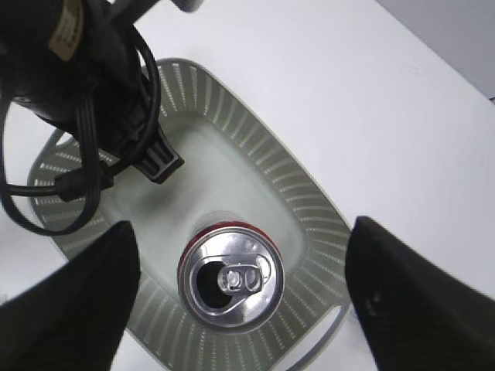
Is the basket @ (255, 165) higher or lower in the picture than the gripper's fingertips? Higher
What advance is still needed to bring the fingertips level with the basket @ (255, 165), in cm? 23.2 cm
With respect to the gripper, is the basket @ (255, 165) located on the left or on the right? Right
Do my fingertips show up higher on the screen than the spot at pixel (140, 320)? Yes
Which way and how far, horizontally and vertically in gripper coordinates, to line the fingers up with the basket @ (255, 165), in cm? Right: 1.4 cm, then down: 7.2 cm
